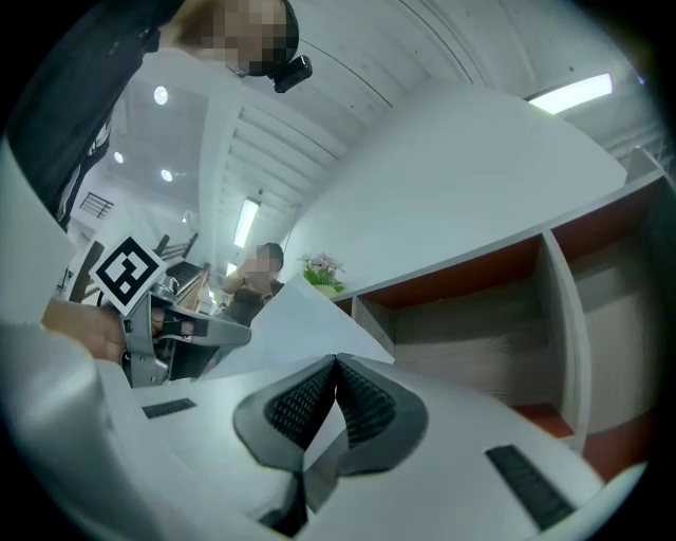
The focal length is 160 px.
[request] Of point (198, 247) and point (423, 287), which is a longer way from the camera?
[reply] point (198, 247)
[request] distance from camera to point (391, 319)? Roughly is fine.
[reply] 0.4 metres
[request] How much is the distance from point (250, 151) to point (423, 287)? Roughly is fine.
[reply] 2.2 metres
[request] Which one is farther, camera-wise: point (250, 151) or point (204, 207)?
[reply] point (204, 207)
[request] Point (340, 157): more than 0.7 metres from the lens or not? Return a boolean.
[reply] true
